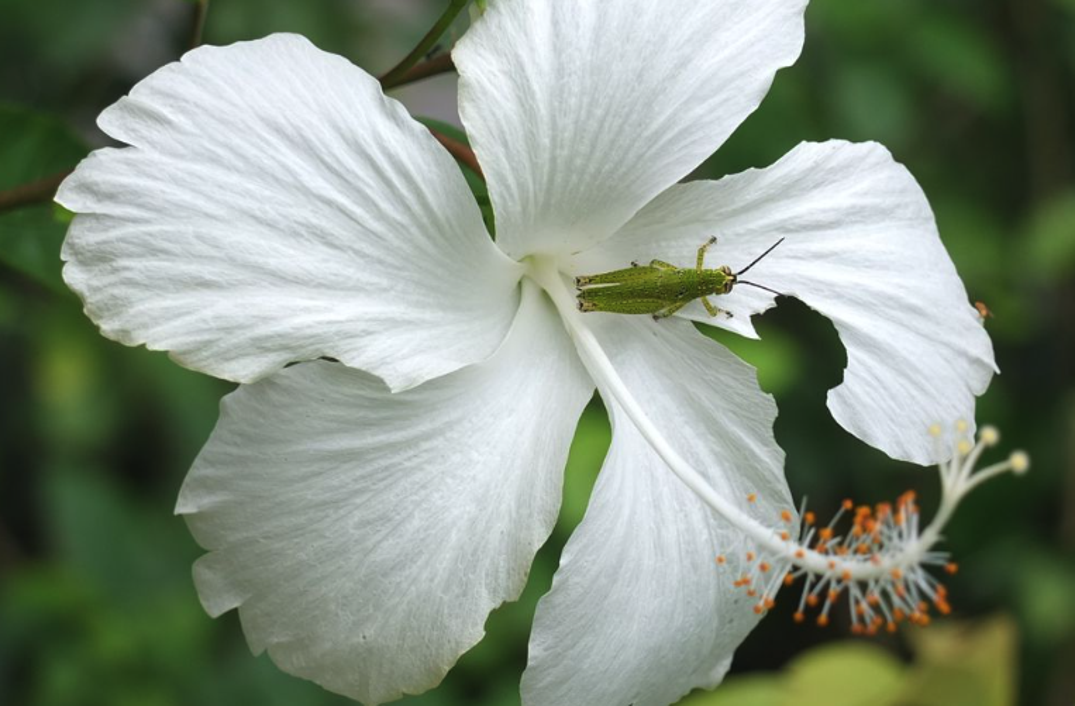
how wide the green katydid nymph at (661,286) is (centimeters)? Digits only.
0.8
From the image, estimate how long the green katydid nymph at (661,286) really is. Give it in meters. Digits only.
0.030
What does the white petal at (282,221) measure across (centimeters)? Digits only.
4.3
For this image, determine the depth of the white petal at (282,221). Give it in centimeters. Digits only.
23.7
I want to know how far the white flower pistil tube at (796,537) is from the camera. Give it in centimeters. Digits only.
27.0
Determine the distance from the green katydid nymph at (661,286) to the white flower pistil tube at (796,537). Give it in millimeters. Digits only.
43
